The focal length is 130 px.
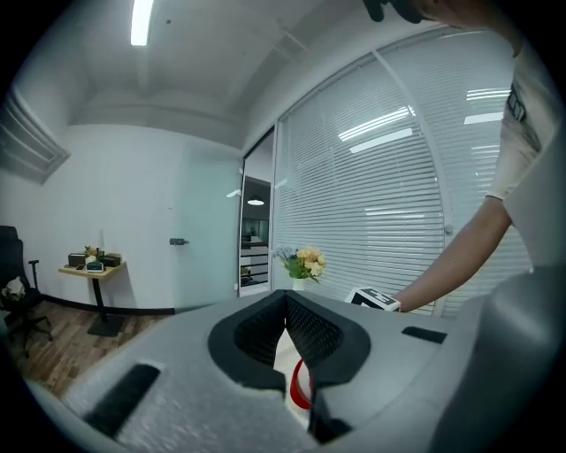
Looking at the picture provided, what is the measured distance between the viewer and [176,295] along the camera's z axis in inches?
53.95

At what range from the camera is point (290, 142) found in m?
1.091

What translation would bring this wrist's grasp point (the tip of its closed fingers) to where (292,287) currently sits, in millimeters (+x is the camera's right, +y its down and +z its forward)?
(55, 401, 826)

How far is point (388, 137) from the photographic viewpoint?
485mm

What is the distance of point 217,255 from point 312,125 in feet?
6.206

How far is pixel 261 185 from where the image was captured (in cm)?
223.0

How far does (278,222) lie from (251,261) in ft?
4.477

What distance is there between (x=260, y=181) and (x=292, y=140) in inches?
48.77

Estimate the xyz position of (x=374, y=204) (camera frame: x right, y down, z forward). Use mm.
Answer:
(431, -101, 560)

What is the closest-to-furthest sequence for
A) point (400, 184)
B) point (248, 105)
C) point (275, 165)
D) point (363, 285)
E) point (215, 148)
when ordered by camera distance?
point (400, 184) → point (363, 285) → point (275, 165) → point (215, 148) → point (248, 105)

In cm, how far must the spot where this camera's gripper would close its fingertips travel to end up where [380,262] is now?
60.4

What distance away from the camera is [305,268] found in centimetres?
52.2

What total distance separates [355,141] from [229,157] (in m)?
1.904

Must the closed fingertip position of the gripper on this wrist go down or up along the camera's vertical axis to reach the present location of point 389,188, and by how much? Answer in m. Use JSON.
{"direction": "up", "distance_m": 0.222}

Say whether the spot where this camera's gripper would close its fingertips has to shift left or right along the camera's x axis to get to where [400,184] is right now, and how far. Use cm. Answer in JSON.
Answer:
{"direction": "right", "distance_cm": 50.3}

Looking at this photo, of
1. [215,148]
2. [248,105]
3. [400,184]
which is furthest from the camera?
[248,105]

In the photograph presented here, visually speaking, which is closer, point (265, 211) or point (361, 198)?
point (361, 198)

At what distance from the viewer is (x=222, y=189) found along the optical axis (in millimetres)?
1832

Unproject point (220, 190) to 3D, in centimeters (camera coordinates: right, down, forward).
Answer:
(-92.6, -51.8, 181.8)

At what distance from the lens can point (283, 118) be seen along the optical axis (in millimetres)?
1202

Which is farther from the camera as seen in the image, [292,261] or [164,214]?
[164,214]

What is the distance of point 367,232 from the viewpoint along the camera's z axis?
58.2 cm

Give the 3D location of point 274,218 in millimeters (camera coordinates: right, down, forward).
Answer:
(-82, -62, 1184)

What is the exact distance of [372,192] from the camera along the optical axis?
0.567 m

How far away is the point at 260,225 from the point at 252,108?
2.234 m

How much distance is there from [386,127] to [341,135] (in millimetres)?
273

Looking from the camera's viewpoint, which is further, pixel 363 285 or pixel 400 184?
pixel 363 285
